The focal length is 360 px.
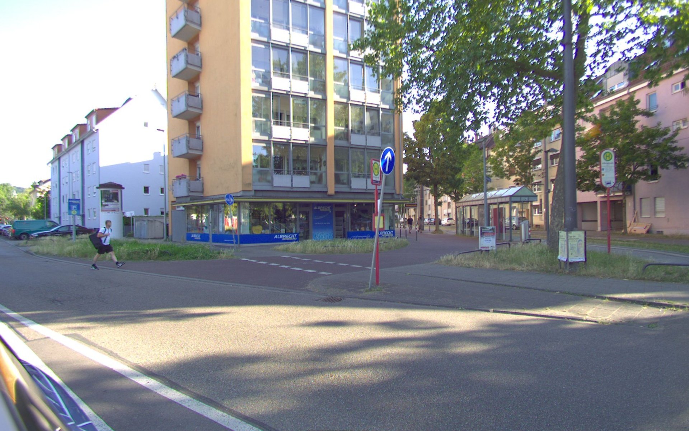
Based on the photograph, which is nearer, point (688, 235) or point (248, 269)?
point (248, 269)

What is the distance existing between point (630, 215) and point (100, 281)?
38.1 metres

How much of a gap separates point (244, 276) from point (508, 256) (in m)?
9.28

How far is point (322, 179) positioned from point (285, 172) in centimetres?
237

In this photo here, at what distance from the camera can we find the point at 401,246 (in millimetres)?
19775

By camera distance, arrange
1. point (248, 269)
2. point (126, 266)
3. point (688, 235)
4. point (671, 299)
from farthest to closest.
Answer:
1. point (688, 235)
2. point (126, 266)
3. point (248, 269)
4. point (671, 299)

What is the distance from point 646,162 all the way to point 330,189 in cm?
2217

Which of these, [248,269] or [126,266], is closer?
[248,269]

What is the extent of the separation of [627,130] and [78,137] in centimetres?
6450

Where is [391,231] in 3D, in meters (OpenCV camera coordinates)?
(3.67, 1.14, 25.15)

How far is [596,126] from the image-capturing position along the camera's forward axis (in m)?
27.4

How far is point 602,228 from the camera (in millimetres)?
34141

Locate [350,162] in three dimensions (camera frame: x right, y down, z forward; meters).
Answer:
(0.70, -3.18, 22.73)

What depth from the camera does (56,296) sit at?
784 centimetres

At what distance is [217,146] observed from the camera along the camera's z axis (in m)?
22.8

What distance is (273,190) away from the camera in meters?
20.5

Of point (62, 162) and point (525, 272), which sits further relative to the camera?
point (62, 162)

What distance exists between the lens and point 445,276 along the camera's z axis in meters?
10.1

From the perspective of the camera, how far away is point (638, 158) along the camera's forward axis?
25116mm

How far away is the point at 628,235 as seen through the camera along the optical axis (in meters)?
27.5

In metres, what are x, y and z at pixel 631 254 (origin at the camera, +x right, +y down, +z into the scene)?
(9.89, 1.31, 12.10)

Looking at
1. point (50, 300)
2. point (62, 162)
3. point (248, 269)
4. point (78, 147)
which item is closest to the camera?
point (50, 300)

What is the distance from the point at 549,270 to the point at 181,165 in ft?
80.8
